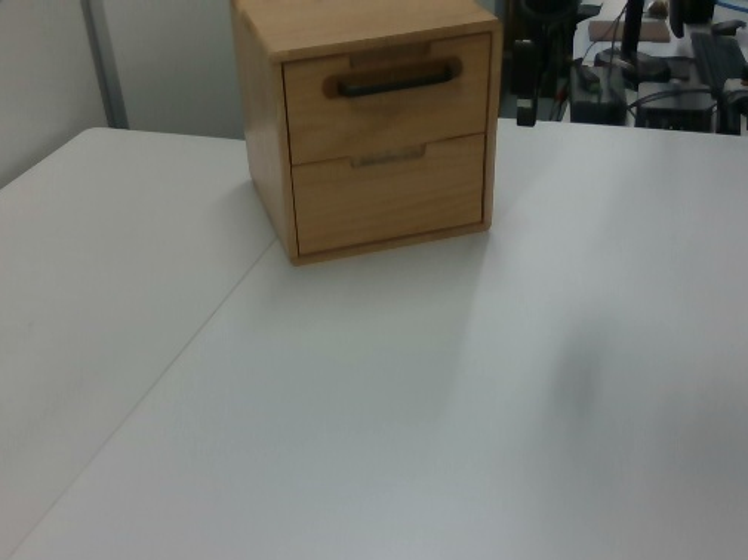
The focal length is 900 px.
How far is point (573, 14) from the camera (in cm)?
100.4
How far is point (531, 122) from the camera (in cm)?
105.1
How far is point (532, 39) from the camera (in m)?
1.010
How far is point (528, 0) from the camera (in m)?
0.992
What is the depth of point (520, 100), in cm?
103.9
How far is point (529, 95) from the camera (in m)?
1.013
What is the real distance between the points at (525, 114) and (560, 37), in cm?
9.6
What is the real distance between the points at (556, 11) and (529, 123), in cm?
12.5
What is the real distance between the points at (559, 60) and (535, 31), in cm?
9.4
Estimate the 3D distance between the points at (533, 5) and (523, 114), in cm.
11.9
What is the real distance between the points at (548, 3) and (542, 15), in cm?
1.4
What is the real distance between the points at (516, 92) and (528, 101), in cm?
2.5
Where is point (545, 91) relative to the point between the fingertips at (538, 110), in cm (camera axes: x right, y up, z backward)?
1.5, 3.1, -2.7
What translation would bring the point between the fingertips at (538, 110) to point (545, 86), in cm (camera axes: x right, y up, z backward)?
1.5, 3.6, -2.4
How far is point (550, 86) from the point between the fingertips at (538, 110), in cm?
4.5
